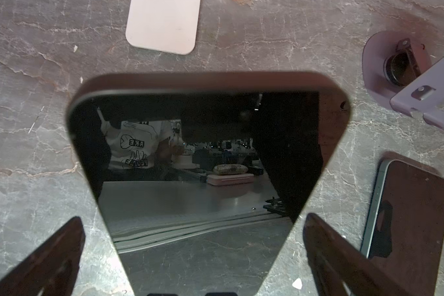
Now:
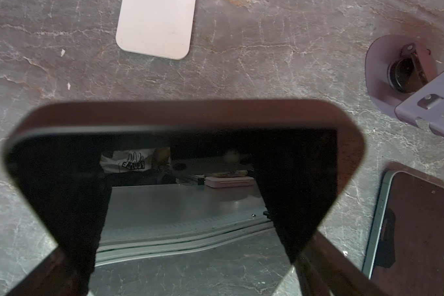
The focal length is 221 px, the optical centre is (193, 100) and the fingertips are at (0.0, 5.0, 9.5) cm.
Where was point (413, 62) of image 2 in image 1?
[408, 57]
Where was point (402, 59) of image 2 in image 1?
[397, 54]
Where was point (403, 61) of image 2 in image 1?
[398, 56]
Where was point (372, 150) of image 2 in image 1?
[368, 140]
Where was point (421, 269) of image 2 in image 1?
[416, 253]
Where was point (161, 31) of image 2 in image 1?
[168, 27]
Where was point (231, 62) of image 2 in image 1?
[234, 57]
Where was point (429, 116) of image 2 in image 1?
[422, 107]
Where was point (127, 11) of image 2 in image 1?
[135, 9]
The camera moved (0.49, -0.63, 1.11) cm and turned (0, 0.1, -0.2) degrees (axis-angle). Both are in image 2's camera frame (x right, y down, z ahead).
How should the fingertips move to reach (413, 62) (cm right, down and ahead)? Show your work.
In image 1: (408, 57)
Lens distortion: small
Corrected for the turn = (408, 57) rotated by (0, -0.1, 0.2) degrees = (407, 58)
Disparity in x = 407 − 413 = -6 px, too small to triangulate
Estimated depth ≈ 21.4 cm
Right of the camera ≈ 21.4 cm
Down from the camera ≈ -3.5 cm
From the fingertips = (right, down, depth) − fingertips = (21.4, -3.5, 21.4) − (0.0, 5.0, 9.5) = (21.4, -8.5, 11.9) cm
If I closed now, would that point be between the fingertips? no
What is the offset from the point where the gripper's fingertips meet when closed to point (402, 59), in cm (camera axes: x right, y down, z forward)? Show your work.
In image 1: (397, 54)
Lens distortion: small
Corrected for the turn = (397, 54) rotated by (0, -0.1, 0.2) degrees = (396, 55)
Disparity in x = 396 − 402 = -6 px, too small to triangulate
Estimated depth ≈ 22.2 cm
Right of the camera ≈ 21.1 cm
Down from the camera ≈ -3.9 cm
From the fingertips = (right, down, depth) − fingertips = (21.1, -3.9, 22.2) − (0.0, 5.0, 9.5) = (21.1, -8.9, 12.7) cm
If I closed now, would that point be between the fingertips? no
